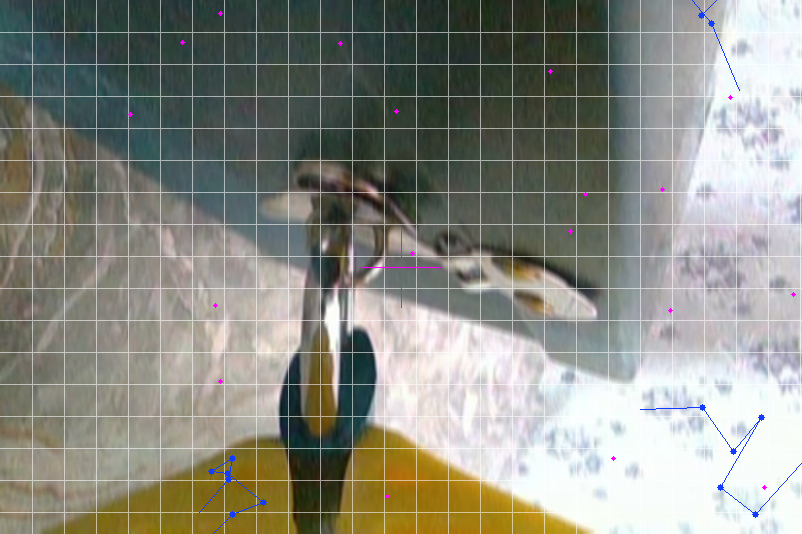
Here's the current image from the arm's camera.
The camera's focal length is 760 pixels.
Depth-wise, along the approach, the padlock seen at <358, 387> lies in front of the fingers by 0.3 inches.
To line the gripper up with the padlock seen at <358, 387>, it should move 0.2 inches to the right and 0.4 inches up.
